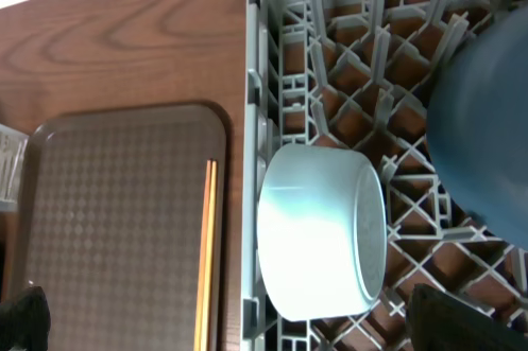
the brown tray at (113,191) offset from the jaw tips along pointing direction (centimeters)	32.3
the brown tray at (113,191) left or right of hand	left
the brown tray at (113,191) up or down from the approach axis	down
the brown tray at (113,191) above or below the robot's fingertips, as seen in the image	above
